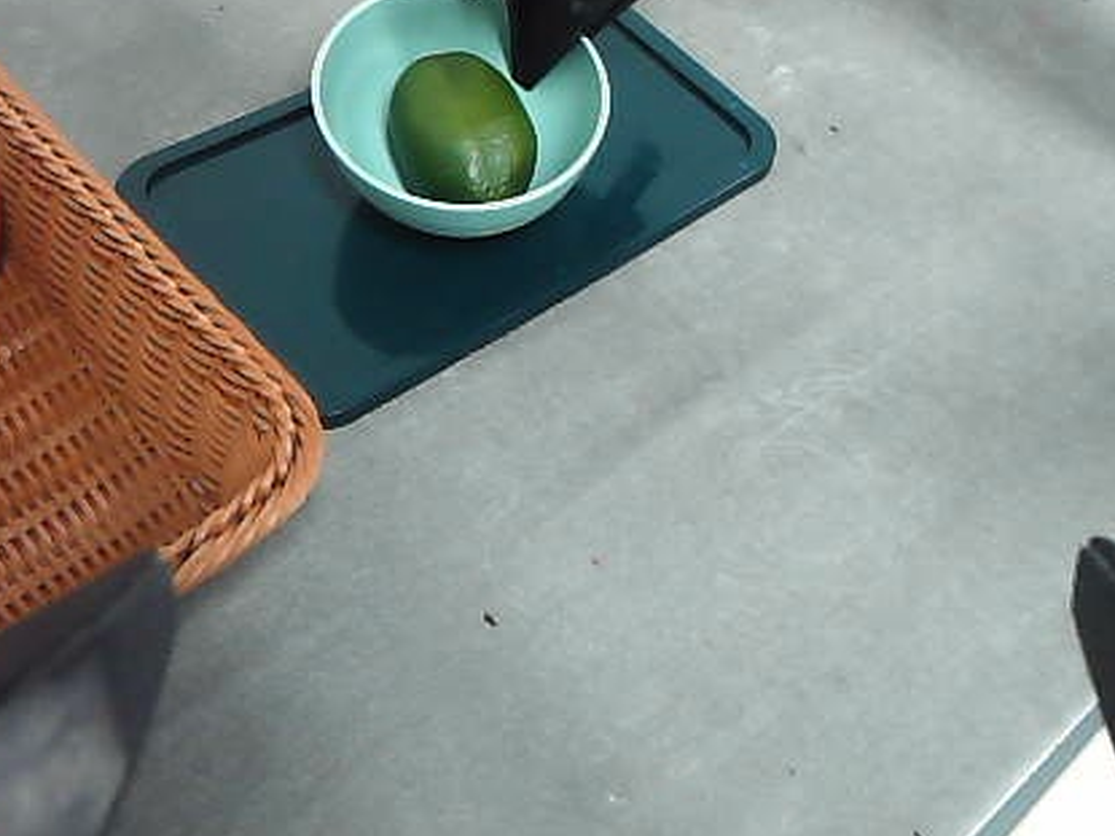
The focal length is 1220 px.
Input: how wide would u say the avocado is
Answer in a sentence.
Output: Edge to edge, the avocado spans 2.4 inches.
